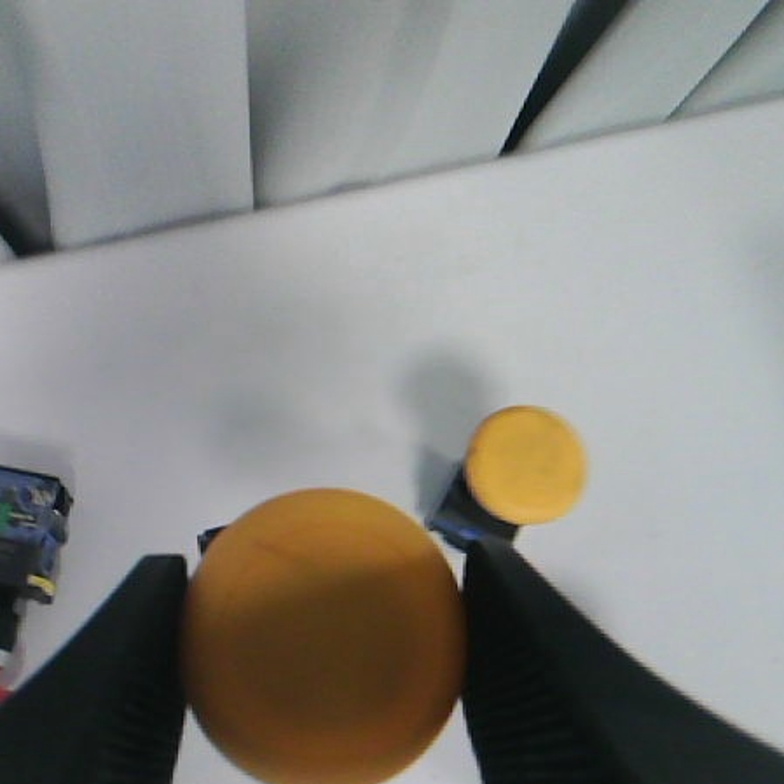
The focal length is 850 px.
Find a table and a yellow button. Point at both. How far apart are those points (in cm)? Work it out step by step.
Table: pixel (734, 315), depth ≈ 38.6 cm
Yellow button: pixel (323, 639), depth ≈ 10.4 cm
Offset across the image ≈ 18.5 cm
Depth offset = 38.6 − 10.4 = 28.2 cm
Straight-line distance = √(offset across the image² + depth offset²) = √(18.5² + 28.2²) = 33.7 cm
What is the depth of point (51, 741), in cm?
7.4
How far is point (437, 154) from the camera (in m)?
0.39
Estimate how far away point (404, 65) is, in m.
0.31
